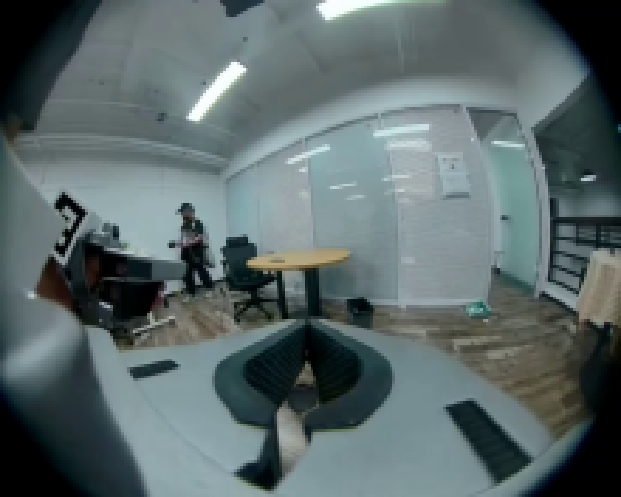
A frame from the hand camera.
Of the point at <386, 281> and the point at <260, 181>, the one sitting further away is the point at <260, 181>.
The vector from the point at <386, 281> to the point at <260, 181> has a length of 247 centimeters.
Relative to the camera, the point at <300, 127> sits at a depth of 190 centimeters.
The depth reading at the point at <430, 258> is 133 centimeters.
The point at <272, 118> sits 211 centimeters from the camera.
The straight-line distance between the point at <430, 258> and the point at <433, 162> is 105 centimeters.
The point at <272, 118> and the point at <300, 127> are 73 centimeters apart.
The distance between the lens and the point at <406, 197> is 139 centimeters.
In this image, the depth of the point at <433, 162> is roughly 117 centimeters.
